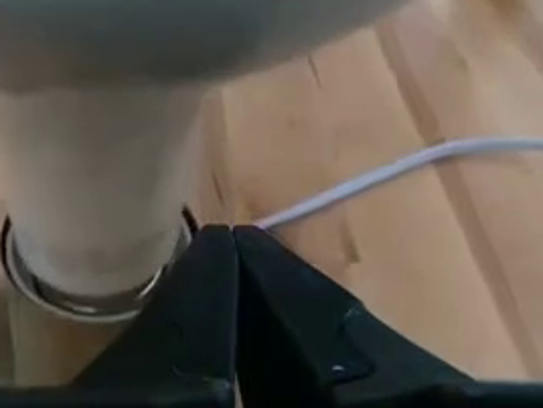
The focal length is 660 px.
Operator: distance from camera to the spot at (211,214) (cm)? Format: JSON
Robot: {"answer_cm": 25}
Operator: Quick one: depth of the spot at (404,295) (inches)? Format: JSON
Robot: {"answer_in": 10}
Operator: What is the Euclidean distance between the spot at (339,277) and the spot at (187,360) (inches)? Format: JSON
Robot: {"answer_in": 7}
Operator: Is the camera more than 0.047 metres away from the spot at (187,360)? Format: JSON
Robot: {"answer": true}
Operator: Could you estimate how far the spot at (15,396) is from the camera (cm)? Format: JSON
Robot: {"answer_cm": 4}
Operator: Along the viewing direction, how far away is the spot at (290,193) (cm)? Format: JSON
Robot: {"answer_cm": 26}
